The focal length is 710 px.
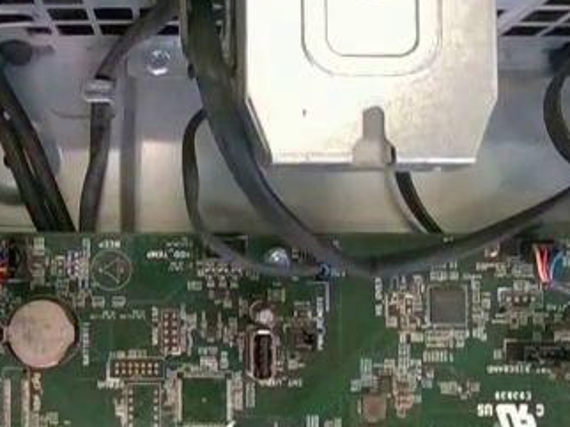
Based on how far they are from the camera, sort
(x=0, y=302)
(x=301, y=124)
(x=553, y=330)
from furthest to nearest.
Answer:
(x=553, y=330) > (x=0, y=302) > (x=301, y=124)

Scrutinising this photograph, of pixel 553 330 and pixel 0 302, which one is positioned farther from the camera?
pixel 553 330

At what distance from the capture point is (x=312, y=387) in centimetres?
21.4

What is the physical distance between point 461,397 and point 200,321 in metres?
0.08

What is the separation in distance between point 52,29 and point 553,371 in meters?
0.18

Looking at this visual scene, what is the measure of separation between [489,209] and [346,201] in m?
0.05

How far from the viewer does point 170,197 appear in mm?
226

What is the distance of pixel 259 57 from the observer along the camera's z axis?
0.445ft

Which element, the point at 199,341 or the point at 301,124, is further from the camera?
the point at 199,341

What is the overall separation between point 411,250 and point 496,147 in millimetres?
53

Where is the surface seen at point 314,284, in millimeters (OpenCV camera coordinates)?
(8, 22, 217)

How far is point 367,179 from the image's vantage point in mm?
235

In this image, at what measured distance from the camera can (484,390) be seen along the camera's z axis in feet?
0.73

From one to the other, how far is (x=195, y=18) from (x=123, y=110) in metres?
0.08

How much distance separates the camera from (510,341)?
0.733ft

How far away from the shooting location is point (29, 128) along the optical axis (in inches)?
8.51

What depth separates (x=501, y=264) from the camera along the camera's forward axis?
8.88 inches

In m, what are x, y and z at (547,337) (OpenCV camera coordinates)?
(0.079, 0.038, 0.226)

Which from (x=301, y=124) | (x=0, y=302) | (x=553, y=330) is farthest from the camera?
(x=553, y=330)

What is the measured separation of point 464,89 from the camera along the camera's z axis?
0.14 meters

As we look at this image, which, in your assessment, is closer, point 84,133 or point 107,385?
point 107,385

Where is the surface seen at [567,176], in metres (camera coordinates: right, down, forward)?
(0.090, -0.012, 0.243)
